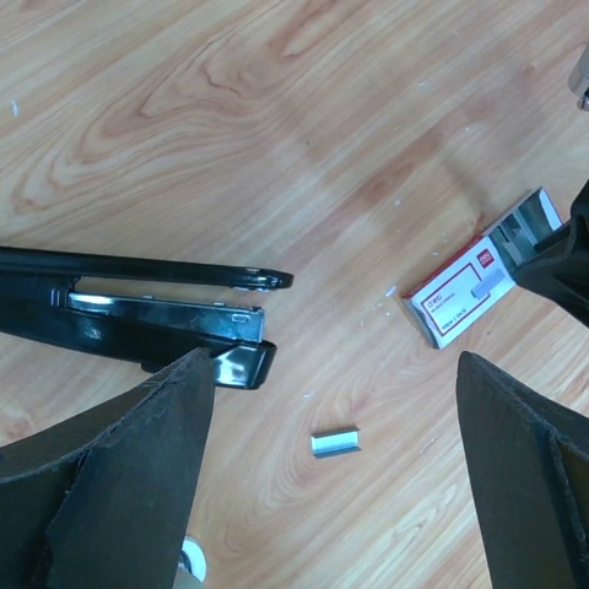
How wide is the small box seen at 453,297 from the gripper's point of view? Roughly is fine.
41 mm

